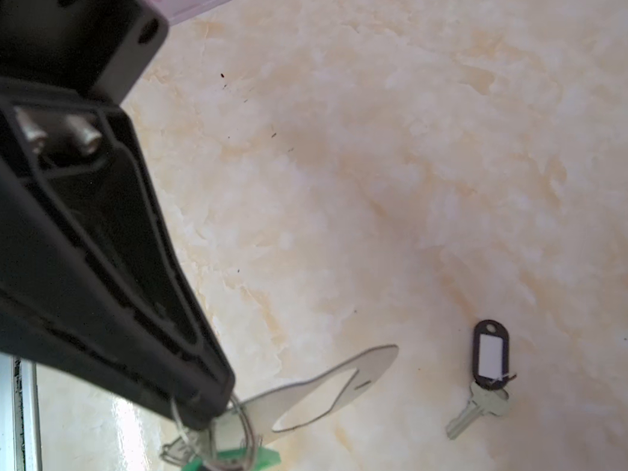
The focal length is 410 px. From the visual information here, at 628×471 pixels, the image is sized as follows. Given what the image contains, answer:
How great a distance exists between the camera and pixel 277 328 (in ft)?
1.091

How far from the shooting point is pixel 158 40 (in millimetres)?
105

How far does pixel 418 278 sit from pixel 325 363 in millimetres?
100

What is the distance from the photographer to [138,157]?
0.107m

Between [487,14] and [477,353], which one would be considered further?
[487,14]

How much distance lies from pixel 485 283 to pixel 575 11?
30.6 cm

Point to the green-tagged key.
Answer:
(263, 460)

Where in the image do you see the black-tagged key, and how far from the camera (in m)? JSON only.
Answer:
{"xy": [491, 361], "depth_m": 0.321}

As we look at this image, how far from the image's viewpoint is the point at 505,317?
340mm

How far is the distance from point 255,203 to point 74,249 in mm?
326

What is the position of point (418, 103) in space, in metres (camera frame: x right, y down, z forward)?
(0.096, -0.121, 0.441)

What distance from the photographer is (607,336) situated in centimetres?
33.5

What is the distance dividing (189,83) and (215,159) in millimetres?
119

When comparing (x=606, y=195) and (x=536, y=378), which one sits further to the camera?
(x=606, y=195)

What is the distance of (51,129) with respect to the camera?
0.079 metres

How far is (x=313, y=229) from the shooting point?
0.376m

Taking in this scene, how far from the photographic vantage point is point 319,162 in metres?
0.410

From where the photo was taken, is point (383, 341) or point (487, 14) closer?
point (383, 341)

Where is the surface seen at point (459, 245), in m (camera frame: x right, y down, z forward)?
(0.112, 0.009, 0.368)

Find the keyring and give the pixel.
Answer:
(323, 391)
